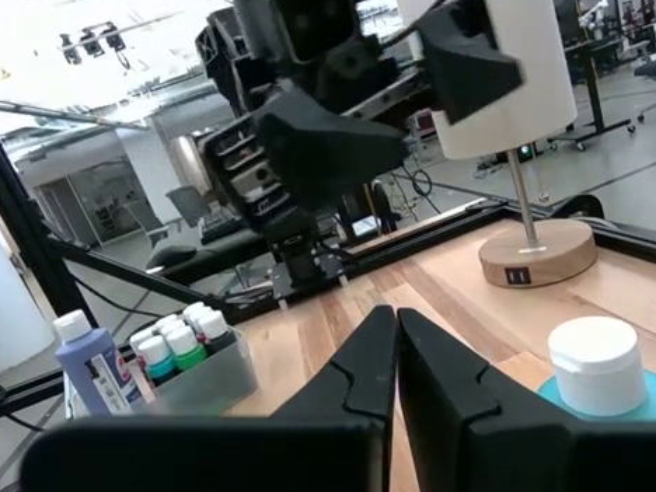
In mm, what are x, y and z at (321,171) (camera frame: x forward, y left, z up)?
(220, 3, 36)

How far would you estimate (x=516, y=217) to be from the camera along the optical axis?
0.760 metres

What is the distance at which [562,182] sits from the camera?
372.0 centimetres

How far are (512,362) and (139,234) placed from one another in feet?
15.667

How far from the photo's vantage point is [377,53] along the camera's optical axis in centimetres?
25.8

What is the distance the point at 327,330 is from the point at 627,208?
2948 mm

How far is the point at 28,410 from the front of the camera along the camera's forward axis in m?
0.804

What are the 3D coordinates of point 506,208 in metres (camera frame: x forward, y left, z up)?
(0.785, -0.314, 0.067)

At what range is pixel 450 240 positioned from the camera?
789mm

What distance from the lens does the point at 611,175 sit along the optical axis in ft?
11.381

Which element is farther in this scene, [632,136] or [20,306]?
[632,136]

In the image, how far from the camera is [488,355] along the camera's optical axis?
17.16 inches

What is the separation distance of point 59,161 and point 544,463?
16.995 feet

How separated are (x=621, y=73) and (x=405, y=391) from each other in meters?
6.364

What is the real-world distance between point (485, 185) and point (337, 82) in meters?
4.655

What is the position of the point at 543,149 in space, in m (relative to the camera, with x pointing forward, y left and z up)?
(4.957, -2.403, 1.080)

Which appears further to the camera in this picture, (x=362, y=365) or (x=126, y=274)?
(x=126, y=274)

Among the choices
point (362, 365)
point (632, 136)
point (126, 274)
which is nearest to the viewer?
point (362, 365)

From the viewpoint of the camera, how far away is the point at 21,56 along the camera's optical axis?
422.7 cm

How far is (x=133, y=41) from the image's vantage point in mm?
4485

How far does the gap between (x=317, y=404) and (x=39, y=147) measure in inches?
204.44

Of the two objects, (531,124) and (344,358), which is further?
(531,124)

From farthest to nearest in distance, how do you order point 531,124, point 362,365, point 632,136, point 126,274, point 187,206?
1. point 632,136
2. point 187,206
3. point 126,274
4. point 531,124
5. point 362,365
